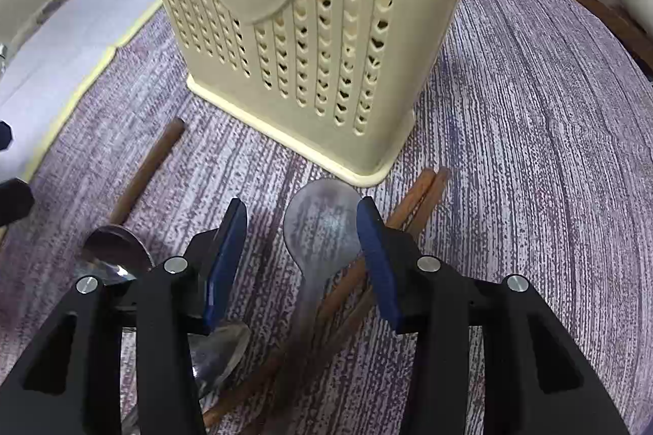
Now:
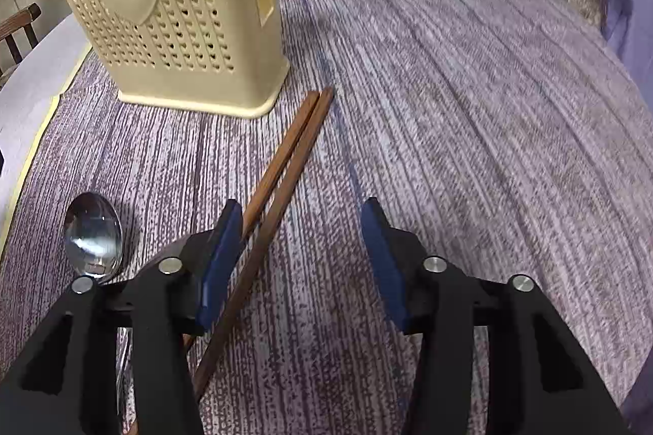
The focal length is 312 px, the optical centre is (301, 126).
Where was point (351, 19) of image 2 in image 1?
[488, 77]
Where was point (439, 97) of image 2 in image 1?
[556, 223]
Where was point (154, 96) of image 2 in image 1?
[234, 104]
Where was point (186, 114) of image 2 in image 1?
[272, 146]
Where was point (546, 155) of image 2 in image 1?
[613, 315]
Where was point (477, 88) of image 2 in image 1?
[588, 218]
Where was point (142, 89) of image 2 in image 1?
[221, 88]
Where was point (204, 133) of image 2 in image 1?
[291, 185]
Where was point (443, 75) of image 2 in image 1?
[565, 192]
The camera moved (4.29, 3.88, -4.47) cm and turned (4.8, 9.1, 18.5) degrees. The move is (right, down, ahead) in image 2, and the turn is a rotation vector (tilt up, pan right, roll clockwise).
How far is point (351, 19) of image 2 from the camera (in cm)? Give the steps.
Match in image 1: (488, 77)
Lens distortion: too large to triangulate
Depth ~ 25.9 cm
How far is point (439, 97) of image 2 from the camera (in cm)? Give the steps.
Match in image 1: (556, 223)
Lens distortion: too large to triangulate
Depth ~ 18.7 cm
